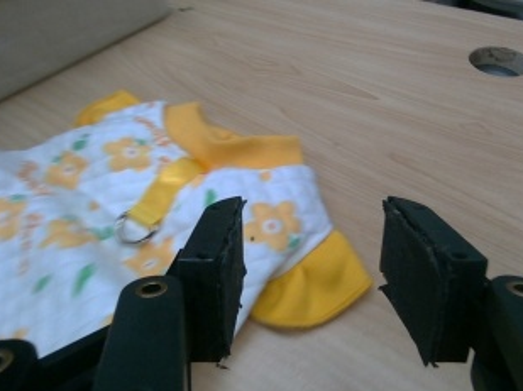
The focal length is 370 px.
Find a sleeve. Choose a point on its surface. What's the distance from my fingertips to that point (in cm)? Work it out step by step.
Where the fingertips would meet: pixel (311, 224), depth ≈ 11.2 cm
Sleeve: pixel (313, 286), depth ≈ 17.6 cm
Ahead = object depth - fingertip depth = 17.6 - 11.2 = 6.4 cm
Right of the fingertips ≈ 0.6 cm
Down from the fingertips ≈ 3.4 cm
Straight-line distance = sqrt(ahead^2 + right^2 + down^2) = sqrt(6.4^2 + 0.6^2 + 3.4^2) = 7.3 cm
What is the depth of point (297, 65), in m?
0.322
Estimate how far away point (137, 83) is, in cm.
31.9
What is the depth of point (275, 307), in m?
0.172
